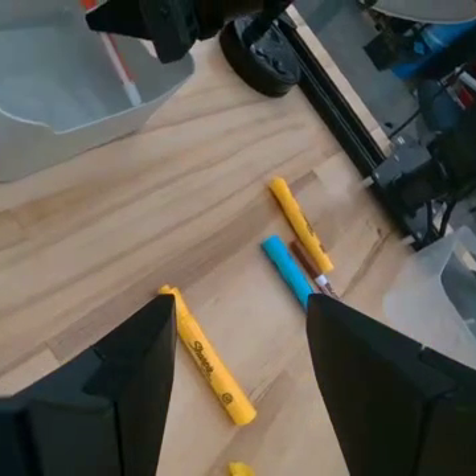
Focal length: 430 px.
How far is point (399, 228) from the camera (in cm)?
65.0
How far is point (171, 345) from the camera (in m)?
0.095
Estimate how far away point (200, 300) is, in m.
0.364
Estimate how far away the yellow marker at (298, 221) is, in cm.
47.7
